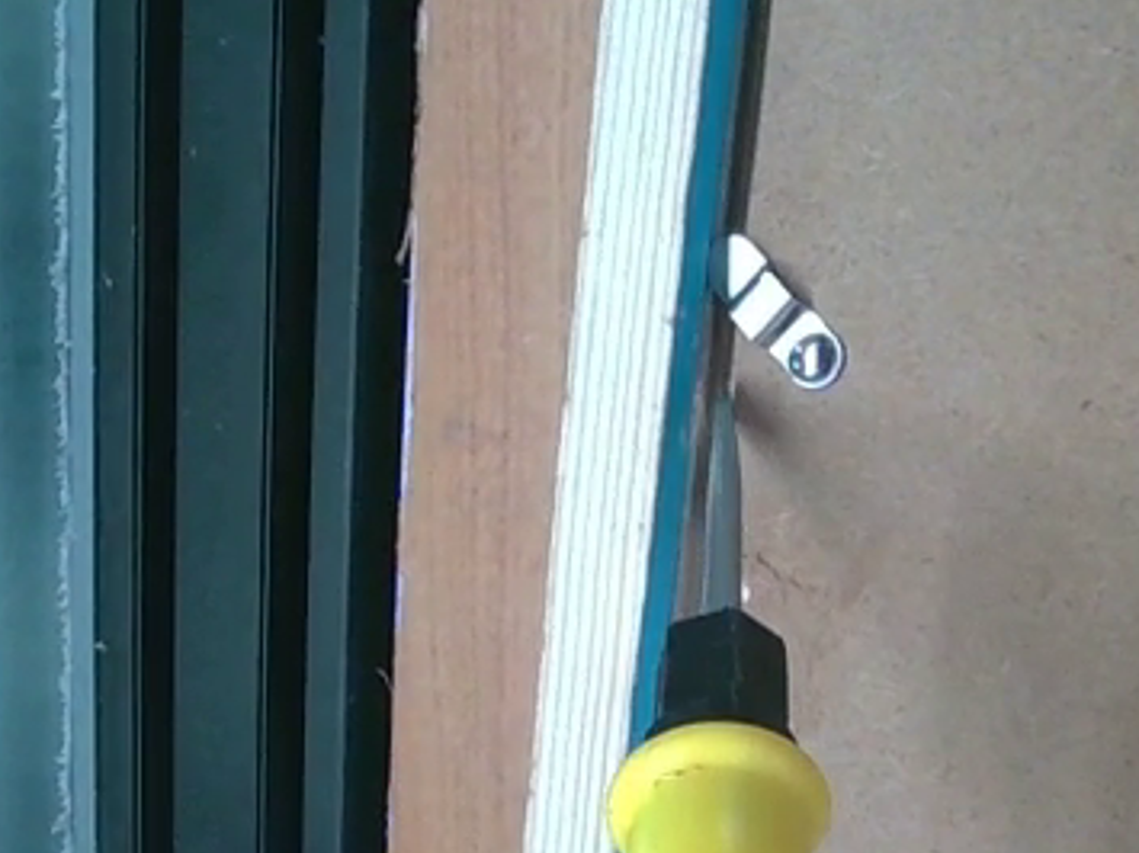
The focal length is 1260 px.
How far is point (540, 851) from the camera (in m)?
0.192
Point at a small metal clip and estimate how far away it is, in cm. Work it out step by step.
Location: (771, 312)
Edges: (714, 251), (832, 382)
Apparent size = √((832 - 714)² + (382 - 251)²) = 176 px
Real size ≈ 2.3 cm
Distance = focal length × real size / apparent size = 1260 × 2.3 / 176 = 16.5 cm
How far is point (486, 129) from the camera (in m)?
0.183
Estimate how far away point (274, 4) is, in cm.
19.3
